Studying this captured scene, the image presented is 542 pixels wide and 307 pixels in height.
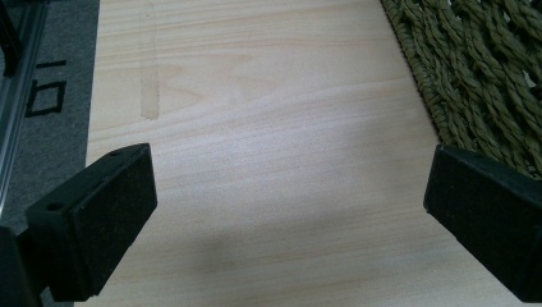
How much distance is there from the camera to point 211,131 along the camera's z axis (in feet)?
0.464

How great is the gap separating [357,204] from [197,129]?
0.282 ft

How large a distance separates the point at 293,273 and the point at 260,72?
4.10 inches

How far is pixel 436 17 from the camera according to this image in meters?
0.130

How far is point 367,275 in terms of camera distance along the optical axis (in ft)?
0.380

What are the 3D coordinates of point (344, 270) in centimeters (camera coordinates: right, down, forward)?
(3.1, 4.9, 11.7)

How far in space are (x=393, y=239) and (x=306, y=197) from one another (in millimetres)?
42

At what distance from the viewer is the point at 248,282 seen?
115 mm

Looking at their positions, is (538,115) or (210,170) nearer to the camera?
(538,115)

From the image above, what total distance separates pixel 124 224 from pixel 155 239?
0.053 metres

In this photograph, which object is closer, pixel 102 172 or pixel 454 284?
pixel 102 172

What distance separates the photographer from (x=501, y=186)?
6.5cm

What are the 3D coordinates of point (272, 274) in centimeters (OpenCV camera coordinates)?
(0.1, 5.1, 11.6)

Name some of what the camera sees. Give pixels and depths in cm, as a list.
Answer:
- woven basket wall [472, 77]: 11.3 cm

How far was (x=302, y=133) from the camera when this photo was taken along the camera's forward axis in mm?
141

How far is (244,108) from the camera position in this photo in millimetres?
146

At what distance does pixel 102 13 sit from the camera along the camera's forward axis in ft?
0.567

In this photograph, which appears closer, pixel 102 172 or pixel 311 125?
pixel 102 172
